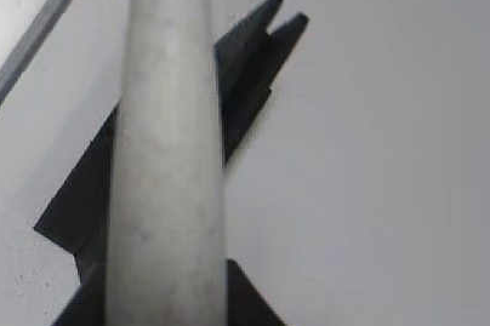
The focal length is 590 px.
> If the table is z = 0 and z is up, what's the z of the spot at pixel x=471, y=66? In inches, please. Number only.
0.0
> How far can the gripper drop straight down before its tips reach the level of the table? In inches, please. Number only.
9.7
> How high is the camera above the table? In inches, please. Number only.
14.4
